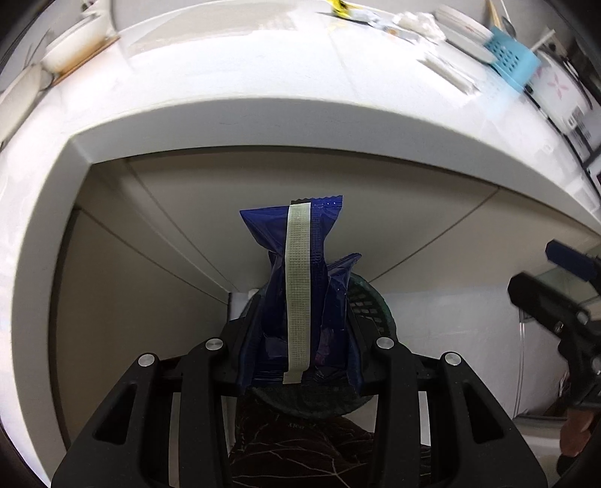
Depth-wise, the spot at (206, 133) or the spot at (320, 178): which comes first?
a) the spot at (320, 178)
b) the spot at (206, 133)
b) the spot at (206, 133)
Tell me which of the spot at (368, 375) and the spot at (332, 319) sits nearer to the lens.
a) the spot at (368, 375)
b) the spot at (332, 319)
a) the spot at (368, 375)
Depth order question: does the spot at (273, 414) come after the spot at (443, 319) going away from the camera?
a) Yes
b) No
b) No
How far is the spot at (273, 414) located from the spot at (332, 319)?
a) 0.365 meters
b) 0.214 meters
a) 0.365 meters
Roughly how far is the spot at (405, 366) from the spot at (320, 178) in the actual scene?
a) 0.171 meters
b) 0.279 meters
a) 0.171 meters
Can you tell how far the spot at (405, 366) is from the camera?
a) 0.062 meters
b) 0.104 meters
a) 0.062 meters
